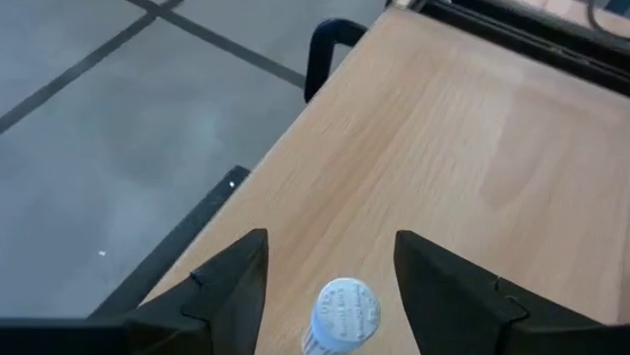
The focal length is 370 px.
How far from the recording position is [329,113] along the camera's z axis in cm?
23.6

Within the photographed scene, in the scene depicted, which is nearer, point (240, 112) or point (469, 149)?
point (469, 149)

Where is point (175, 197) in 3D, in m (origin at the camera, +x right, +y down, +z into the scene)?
(-0.480, 0.068, 1.250)

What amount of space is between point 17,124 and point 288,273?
164.4 cm

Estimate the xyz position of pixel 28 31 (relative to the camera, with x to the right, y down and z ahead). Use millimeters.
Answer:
(-1300, -665, 1630)

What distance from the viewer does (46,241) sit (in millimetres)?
1134

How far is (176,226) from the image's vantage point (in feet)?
3.92

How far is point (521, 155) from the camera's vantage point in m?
0.23

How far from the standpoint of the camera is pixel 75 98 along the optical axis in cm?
144.7

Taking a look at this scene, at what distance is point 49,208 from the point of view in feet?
3.91

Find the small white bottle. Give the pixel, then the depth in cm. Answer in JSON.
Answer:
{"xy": [339, 316], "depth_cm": 10.2}

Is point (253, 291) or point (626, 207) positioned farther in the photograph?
point (626, 207)

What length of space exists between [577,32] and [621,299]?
36.9cm

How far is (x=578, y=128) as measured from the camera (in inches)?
9.68

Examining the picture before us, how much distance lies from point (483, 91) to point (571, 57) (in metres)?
0.35

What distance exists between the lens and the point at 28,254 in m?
1.11

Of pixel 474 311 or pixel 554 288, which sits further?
pixel 554 288

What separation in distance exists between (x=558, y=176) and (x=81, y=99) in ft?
5.46
